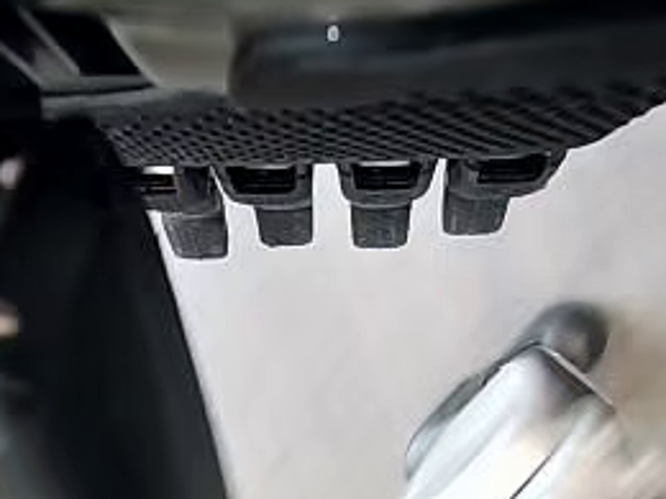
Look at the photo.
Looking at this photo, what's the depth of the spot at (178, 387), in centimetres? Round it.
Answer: The spot at (178, 387) appears at a camera distance of 6 centimetres.
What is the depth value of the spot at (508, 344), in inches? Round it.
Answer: The z-distance from the camera to the spot at (508, 344) is 25 inches.
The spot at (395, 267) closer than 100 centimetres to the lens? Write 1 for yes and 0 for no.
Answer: 1
